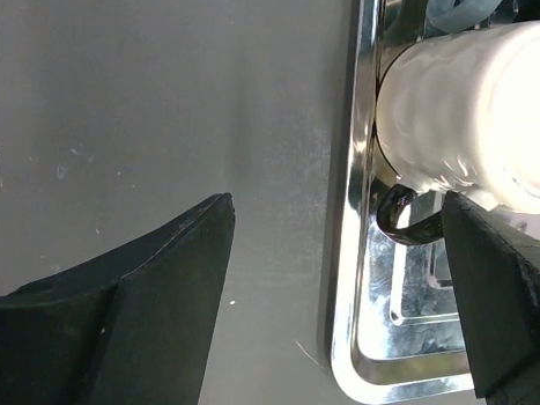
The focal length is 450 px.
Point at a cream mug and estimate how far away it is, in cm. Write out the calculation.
Position in the image: (501, 116)
Edges: (498, 24), (498, 205)
Span in pixels = 205 − 24 = 181 px
Real span ≈ 7.6 cm
Depth = focal length × real span ÷ span in pixels = 450 × 7.6 ÷ 181 = 18.9 cm
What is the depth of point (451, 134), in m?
0.188
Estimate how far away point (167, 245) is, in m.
0.098
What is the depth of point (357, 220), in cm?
25.0
